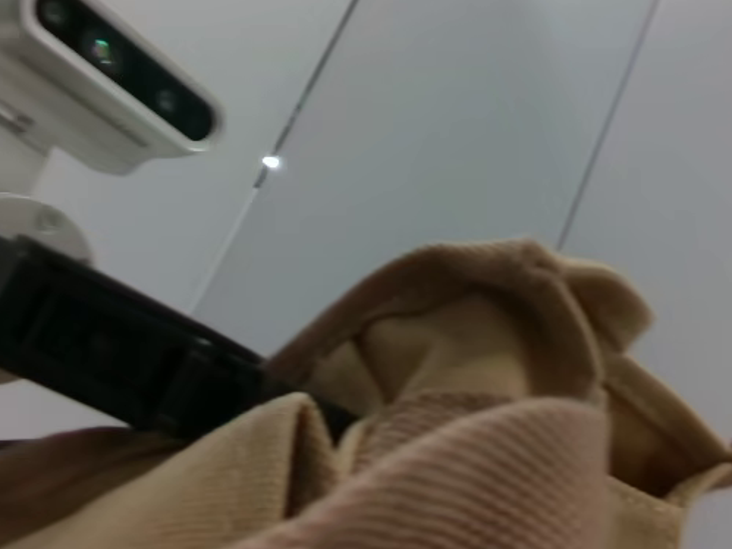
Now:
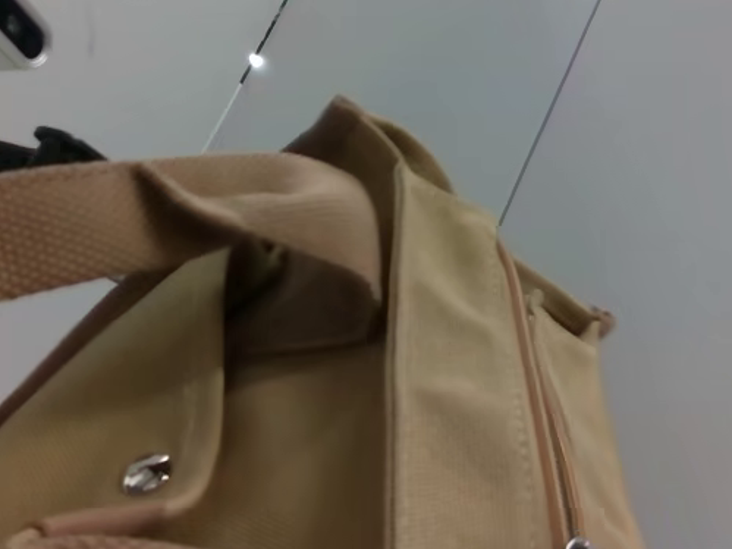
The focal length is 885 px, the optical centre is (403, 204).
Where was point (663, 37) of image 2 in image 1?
[684, 147]
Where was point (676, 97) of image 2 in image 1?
[702, 209]
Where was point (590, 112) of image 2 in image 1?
[612, 224]
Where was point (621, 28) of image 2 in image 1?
[639, 138]
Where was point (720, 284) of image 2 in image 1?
out of view
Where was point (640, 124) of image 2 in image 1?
[665, 236]
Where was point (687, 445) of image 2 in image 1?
out of view
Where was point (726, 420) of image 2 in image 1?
out of view
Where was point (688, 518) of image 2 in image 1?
out of view
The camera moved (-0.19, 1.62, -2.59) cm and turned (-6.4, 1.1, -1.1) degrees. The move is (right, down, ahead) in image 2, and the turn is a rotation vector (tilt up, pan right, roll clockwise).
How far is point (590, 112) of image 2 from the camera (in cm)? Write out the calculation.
Same point in image 1: (612, 224)
Lens distortion: small
With the camera's turn undone = (612, 224) rotated by (6.4, -1.1, 1.1) degrees = (595, 129)
Parallax in y = 129 - 112 = 17 px
Pixels from centre = 129 - 204 = -75 px
Depth = (focal length · move down - pixels from centre · move ahead) / parallax = (885 · 1.62 - (-75) · (-2.59)) / 17 = (1433.7 - 194.25) / 17 = 1239.45 / 17 = 72.9 cm
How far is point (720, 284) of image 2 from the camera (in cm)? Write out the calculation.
Same point in image 1: out of view, so can't triangulate
Depth ≈ 61.7 cm
